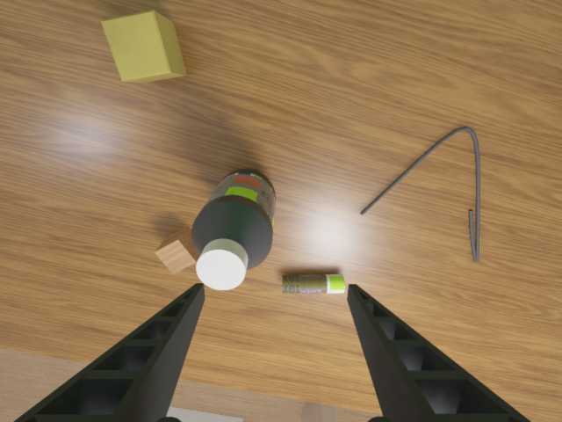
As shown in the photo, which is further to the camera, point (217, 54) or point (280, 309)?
point (280, 309)

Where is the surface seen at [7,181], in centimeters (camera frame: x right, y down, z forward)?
(-28.0, -3.0, 27.6)

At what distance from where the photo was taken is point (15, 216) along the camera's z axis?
29.2 cm

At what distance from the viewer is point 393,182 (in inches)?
10.62

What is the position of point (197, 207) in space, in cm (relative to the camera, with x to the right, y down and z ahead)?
(-8.9, -0.4, 28.6)

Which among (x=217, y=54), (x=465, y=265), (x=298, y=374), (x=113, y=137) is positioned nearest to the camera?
(x=217, y=54)

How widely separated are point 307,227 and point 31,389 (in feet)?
6.668

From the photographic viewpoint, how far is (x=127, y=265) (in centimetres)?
31.6

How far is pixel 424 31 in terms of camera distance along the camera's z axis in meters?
0.220

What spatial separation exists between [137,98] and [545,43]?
0.352m

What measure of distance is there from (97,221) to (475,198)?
402 millimetres

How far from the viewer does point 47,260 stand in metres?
0.315

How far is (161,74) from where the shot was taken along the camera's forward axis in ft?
0.660

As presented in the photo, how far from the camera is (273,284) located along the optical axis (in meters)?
0.326

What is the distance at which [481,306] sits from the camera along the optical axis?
1.106 feet

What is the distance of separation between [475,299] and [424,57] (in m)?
0.287

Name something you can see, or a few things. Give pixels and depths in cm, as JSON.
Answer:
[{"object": "bottle", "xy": [234, 229], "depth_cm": 17.7}, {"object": "block", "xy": [177, 251], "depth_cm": 27.2}, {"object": "battery", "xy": [313, 284], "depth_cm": 30.2}, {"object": "cube", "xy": [144, 47], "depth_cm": 19.3}]

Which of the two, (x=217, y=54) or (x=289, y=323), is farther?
(x=289, y=323)
